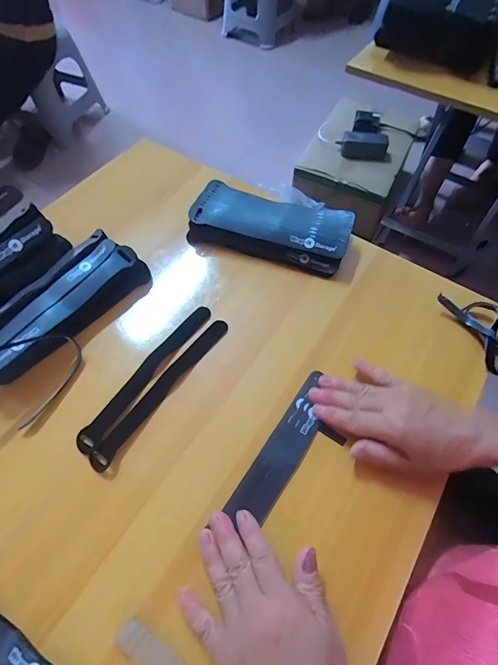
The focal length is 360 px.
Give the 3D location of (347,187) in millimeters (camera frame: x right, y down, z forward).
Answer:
(280, -411, 1011)

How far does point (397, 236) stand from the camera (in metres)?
1.063

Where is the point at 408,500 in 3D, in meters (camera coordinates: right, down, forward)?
(0.147, 0.154, 0.328)

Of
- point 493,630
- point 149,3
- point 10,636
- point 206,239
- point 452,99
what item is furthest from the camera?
point 149,3

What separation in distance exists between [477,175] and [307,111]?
78.4cm

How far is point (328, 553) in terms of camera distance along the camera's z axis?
0.327 meters

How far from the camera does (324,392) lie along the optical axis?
0.360 meters

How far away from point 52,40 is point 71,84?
0.275m

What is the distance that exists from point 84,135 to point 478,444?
1.693 metres

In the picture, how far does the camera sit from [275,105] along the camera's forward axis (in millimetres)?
1660

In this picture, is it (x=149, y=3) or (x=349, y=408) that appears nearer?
(x=349, y=408)

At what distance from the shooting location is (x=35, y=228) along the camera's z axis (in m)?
0.398

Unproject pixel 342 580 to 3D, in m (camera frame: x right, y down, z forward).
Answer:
(0.083, 0.218, 0.314)

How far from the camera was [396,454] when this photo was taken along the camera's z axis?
0.315 meters

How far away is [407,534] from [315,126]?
157.8 centimetres

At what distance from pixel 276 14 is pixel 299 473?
7.203 feet

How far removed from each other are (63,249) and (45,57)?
130.1 cm

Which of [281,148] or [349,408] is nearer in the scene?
[349,408]

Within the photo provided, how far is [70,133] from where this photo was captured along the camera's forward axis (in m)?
1.397

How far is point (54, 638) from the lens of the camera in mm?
280

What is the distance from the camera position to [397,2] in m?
0.649

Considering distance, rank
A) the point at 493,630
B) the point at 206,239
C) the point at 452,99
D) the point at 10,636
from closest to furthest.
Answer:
the point at 493,630, the point at 10,636, the point at 206,239, the point at 452,99

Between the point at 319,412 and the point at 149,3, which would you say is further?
the point at 149,3
